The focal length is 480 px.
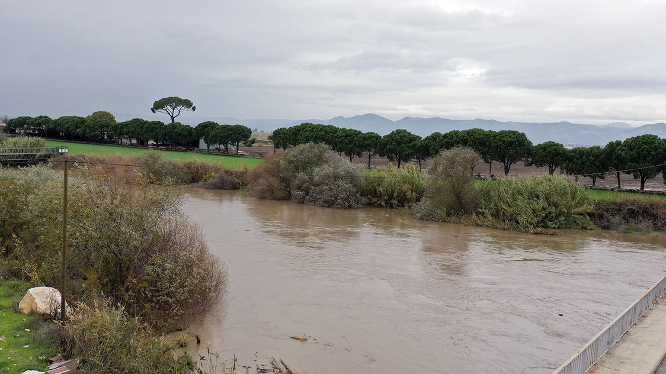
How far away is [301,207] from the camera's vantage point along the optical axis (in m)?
39.6

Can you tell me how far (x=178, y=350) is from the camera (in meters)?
12.1

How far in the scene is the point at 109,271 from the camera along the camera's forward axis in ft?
44.6

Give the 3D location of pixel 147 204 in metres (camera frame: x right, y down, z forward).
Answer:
(-5.33, 0.50, 13.95)

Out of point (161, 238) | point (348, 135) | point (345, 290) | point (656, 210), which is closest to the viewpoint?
point (161, 238)

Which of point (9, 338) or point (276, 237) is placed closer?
point (9, 338)

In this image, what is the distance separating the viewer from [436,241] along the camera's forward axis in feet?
89.8

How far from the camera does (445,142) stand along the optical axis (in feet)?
167

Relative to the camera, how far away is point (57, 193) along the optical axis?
14.0 m

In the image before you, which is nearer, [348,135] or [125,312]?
[125,312]

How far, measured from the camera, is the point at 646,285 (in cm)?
1913

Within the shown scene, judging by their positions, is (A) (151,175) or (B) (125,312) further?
(A) (151,175)

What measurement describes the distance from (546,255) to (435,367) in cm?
1527

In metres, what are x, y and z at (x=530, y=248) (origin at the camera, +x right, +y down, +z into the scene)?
(10.81, 3.35, 26.05)

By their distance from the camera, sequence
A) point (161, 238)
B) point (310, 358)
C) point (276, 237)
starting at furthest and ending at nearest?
point (276, 237)
point (161, 238)
point (310, 358)

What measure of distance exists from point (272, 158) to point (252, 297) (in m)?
29.5

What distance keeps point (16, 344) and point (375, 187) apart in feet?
105

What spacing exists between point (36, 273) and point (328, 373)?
32.5ft

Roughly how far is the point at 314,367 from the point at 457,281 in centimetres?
943

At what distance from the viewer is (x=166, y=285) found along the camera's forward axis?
42.1 ft

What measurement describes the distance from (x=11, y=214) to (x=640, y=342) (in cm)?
1924

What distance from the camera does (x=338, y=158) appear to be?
41.8 meters

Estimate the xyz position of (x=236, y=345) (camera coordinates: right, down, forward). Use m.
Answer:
(-2.53, 4.14, 12.59)
